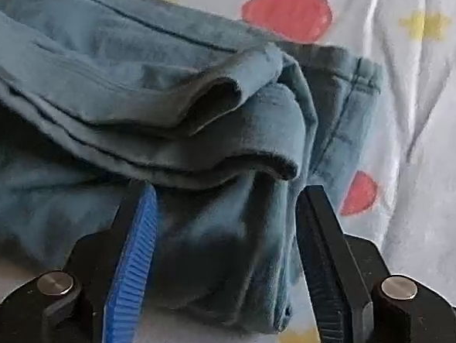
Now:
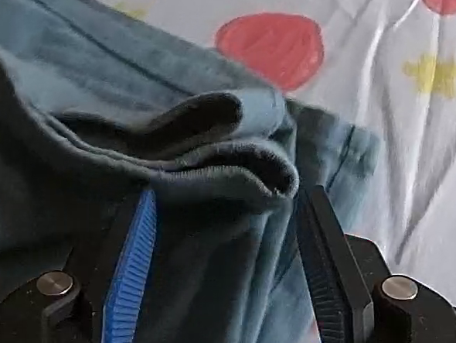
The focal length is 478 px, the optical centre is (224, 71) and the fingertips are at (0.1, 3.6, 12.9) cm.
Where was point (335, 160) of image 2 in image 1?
[348, 83]
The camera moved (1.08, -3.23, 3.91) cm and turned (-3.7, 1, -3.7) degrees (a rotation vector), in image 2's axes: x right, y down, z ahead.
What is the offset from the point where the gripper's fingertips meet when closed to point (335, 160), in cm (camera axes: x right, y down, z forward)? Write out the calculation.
In image 1: (348, 83)
Lens distortion: small
Corrected for the turn = (348, 83) rotated by (3.7, -1, 3.7) degrees = (339, 60)
Disparity in y = 60 − 160 = -100 px
Pixels from centre = 60 − 71 = -11 px
Depth = (focal length × move down − pixels from centre × move ahead) ÷ disparity = (478 × (-3.23) − (-11) × 3.91) ÷ (-100) = (-1543.94 − (-43.01)) ÷ (-100) = -1500.93 ÷ (-100) = 15.0 cm
Right of the camera ≈ 3.6 cm
Down from the camera ≈ 2.9 cm
From the fingertips = (right, down, depth) − fingertips = (3.6, 2.9, 15.0) − (0.1, 3.6, 12.9) = (3.5, -0.7, 2.1) cm
Between the fingers? no
